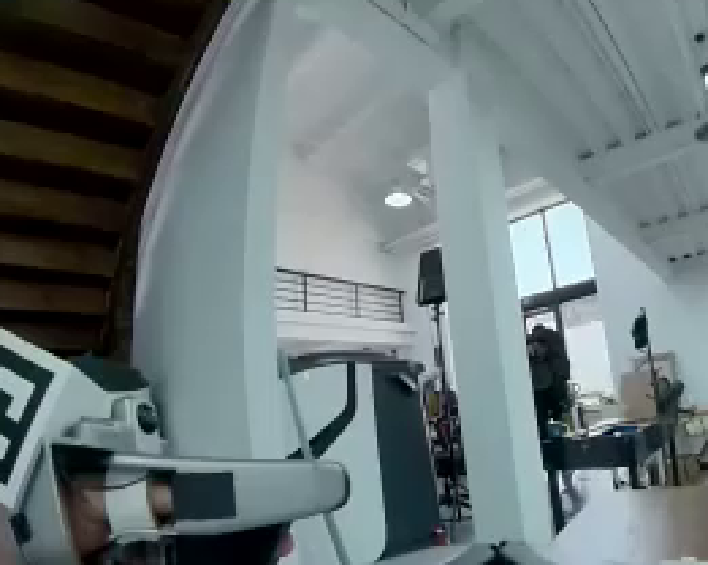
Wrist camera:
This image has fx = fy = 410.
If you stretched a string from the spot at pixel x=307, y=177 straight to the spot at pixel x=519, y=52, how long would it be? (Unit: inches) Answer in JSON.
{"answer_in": 253.0}
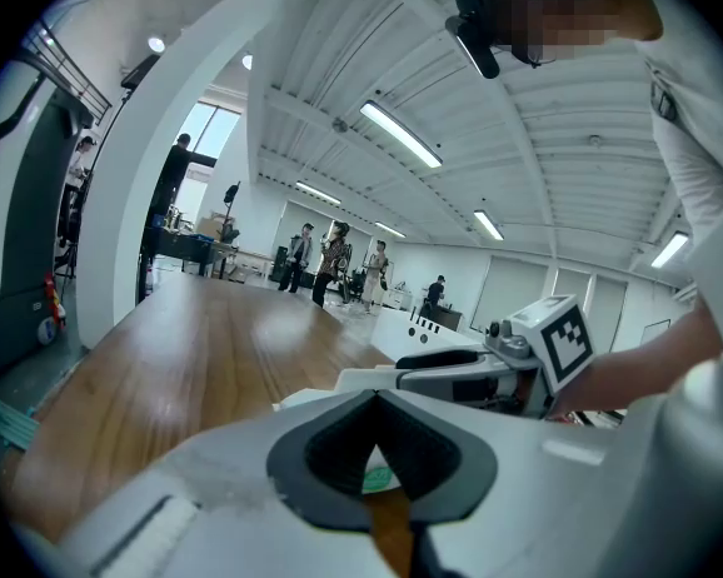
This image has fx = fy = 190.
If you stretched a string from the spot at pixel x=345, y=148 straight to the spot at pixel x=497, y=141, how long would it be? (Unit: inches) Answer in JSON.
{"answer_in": 89.2}
